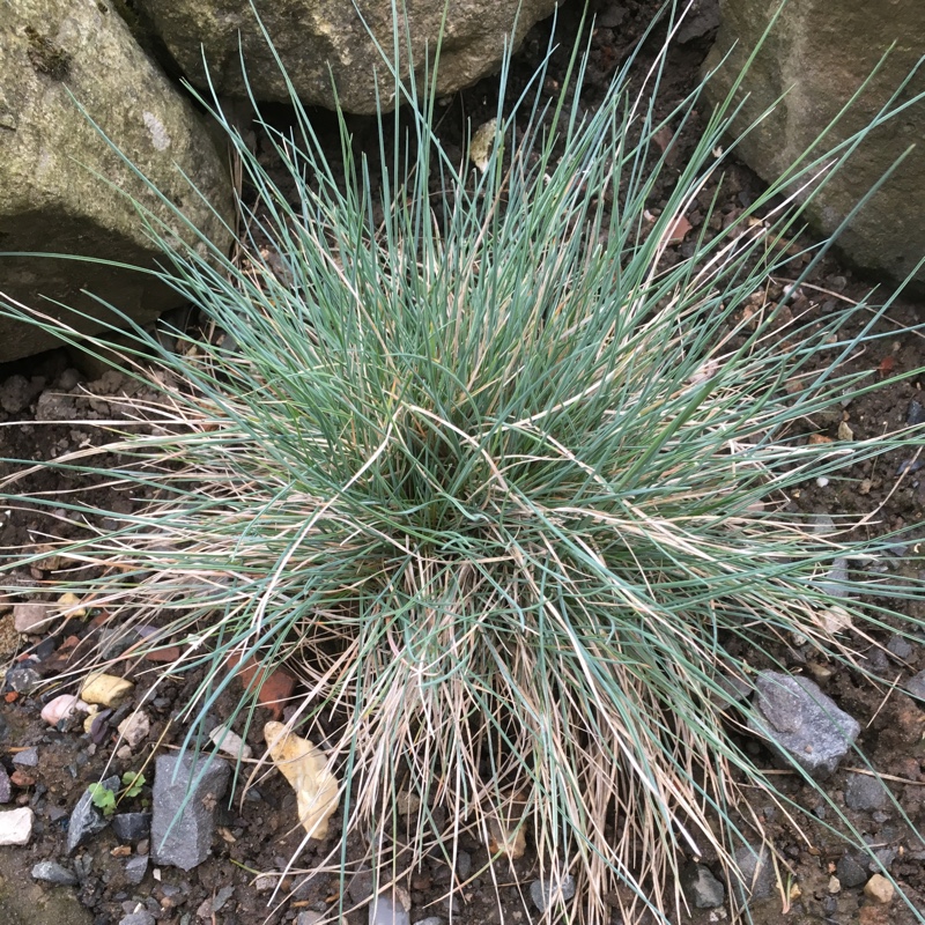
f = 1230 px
For the dark grey rock at pixel column 185, row 807, the width is 1 inch.
The distance from the reddish stone at pixel column 268, row 687 to the dark grey rock at pixel column 185, row 807 is 3 inches.
When sizing up the small green weed and the dark grey rock at pixel column 185, row 807, the larger one is the dark grey rock.
